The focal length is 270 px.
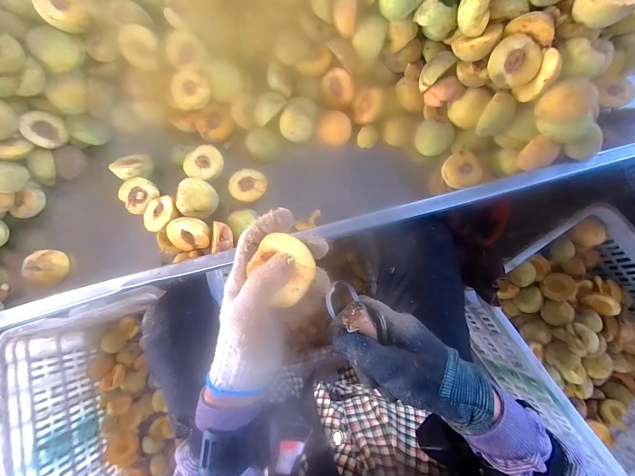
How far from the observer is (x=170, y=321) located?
0.383 metres

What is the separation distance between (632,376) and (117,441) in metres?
1.271

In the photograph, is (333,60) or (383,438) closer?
(383,438)

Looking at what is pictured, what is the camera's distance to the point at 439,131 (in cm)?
44.2

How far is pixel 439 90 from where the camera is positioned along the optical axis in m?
0.424

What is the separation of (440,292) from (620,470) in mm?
503

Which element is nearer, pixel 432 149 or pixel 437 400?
pixel 437 400

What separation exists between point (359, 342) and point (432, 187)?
364mm

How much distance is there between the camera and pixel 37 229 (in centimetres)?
47.1

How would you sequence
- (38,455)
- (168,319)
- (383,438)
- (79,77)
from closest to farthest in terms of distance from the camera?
(383,438), (168,319), (79,77), (38,455)

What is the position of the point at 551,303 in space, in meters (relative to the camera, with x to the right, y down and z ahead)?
(0.489, 0.136, 0.568)

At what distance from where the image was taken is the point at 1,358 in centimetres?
55.0

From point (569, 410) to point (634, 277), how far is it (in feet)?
1.099

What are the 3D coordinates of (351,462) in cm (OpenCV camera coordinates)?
(3.6, 23.9, 28.9)

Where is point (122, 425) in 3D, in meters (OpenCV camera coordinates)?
(-0.507, 0.488, 0.708)

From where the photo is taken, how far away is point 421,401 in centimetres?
20.0

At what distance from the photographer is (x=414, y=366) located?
0.204 metres

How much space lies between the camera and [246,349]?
20.9cm

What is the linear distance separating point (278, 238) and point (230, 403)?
0.140m

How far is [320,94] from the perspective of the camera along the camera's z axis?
48.7cm

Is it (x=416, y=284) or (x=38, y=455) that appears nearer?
(x=416, y=284)

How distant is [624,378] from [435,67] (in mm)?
848

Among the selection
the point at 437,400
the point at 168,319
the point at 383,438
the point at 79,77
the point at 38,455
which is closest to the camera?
the point at 437,400
